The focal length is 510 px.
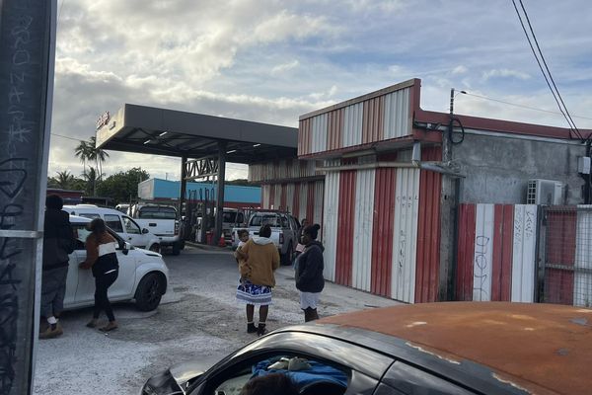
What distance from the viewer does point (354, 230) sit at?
13.2 meters

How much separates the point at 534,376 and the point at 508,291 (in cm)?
861

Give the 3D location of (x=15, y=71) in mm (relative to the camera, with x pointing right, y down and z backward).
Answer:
(-1249, -560, -2279)

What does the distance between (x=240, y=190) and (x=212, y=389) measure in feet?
175

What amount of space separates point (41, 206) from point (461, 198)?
9.57 metres

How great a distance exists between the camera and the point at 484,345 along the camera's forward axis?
1602 millimetres

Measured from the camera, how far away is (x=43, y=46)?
2342 mm

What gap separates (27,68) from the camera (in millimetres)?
2295

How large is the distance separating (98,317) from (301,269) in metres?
3.16

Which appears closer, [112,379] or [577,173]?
[112,379]

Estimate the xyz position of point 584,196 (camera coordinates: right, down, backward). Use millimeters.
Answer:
(6775, -35, -12023)

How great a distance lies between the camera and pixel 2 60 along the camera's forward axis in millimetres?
2273

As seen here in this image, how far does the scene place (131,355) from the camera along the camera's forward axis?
6.40 meters

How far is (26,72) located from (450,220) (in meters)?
9.43

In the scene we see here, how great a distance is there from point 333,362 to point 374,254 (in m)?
10.7

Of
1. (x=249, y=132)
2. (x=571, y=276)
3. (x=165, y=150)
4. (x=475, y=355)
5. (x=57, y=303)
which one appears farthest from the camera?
(x=165, y=150)

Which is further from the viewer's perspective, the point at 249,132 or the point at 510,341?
the point at 249,132

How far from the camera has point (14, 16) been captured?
7.52 feet

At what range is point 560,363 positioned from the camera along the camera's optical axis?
4.74ft

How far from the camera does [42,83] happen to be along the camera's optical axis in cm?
234

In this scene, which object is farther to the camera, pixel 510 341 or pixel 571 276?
pixel 571 276

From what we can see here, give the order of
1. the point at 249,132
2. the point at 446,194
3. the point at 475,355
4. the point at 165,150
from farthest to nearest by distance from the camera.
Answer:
1. the point at 165,150
2. the point at 249,132
3. the point at 446,194
4. the point at 475,355

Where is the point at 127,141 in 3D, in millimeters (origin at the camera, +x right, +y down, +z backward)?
(-7944, -2633, -24188)
